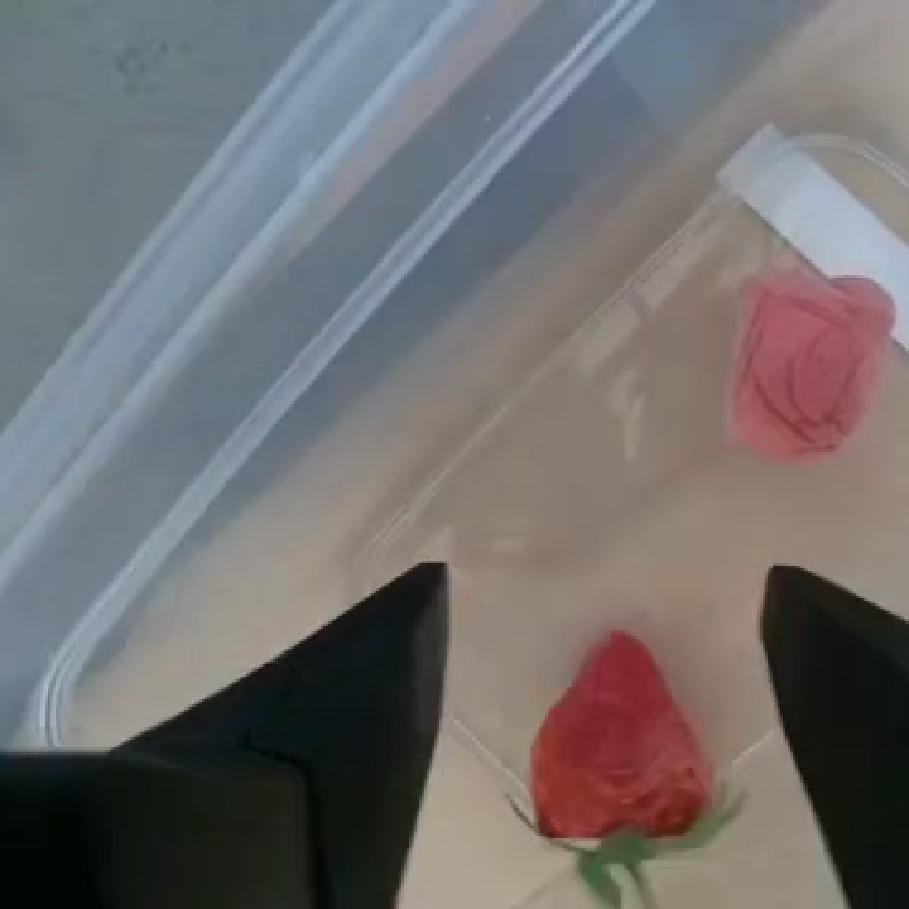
Query: Give the lateral move that would center the gripper on the red strawberry located at 617,758. Tell me briefly.
Result: Maybe 0.4 centimetres to the right.
Query: How far vertically does the red strawberry located at 617,758 sit from the gripper's forward line, in the gripper's own frame? Tell me briefly.
Result: 4.5 centimetres down.
